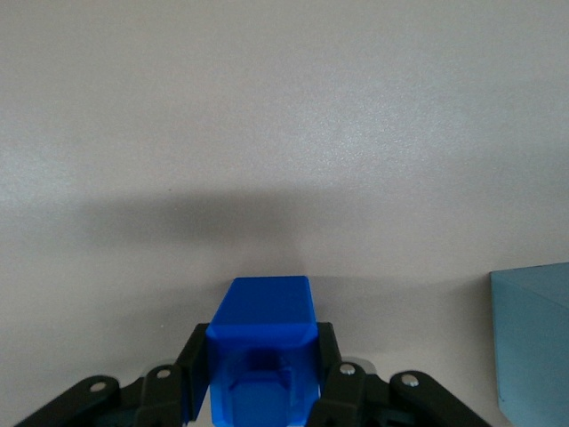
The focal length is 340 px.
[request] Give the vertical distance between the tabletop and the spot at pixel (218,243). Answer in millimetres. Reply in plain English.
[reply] The spot at pixel (218,243) is 0 mm above the tabletop.
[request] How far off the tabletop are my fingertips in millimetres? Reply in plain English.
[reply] To bring its tips level with the tabletop, the hand must descend 54 mm.
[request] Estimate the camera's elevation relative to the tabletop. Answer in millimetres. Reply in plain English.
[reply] The lens's height over the tabletop is 202 mm.
